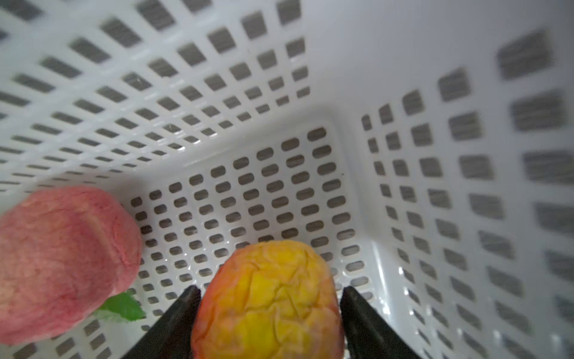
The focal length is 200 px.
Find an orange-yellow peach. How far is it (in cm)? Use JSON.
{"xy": [270, 298], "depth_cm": 7.2}
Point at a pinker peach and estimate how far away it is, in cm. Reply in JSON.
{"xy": [62, 261], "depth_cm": 8.8}
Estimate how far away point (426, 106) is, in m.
0.065
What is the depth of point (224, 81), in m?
0.074
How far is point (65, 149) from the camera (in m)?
0.087
